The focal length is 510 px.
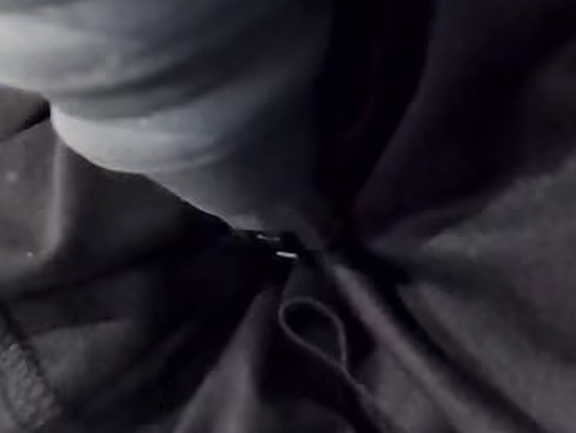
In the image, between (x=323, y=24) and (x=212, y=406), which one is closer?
(x=323, y=24)

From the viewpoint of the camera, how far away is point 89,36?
66 millimetres

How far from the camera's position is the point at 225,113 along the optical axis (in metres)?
0.075

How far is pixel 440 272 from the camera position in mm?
82

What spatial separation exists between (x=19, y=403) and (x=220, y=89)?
0.248 feet

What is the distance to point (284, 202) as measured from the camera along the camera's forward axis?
0.277 feet

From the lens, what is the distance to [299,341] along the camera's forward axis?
0.095 m

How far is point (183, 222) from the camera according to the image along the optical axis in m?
0.096

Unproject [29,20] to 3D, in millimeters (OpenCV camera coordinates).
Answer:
(-35, -26, 69)

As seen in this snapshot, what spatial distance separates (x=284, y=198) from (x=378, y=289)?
22 mm

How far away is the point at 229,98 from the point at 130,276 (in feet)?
0.144

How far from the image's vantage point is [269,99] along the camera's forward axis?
0.077 meters

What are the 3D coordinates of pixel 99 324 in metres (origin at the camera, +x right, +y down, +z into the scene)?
(-0.036, 0.021, 0.100)

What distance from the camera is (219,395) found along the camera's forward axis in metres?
0.100

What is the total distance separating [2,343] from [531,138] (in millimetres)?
105

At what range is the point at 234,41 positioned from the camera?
0.237 feet

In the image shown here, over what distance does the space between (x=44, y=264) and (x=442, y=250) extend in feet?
0.240

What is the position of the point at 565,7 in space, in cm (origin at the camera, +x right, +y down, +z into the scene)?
(4.2, -3.2, 7.5)

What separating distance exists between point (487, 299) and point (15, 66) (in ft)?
0.265

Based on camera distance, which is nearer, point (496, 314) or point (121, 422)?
point (496, 314)
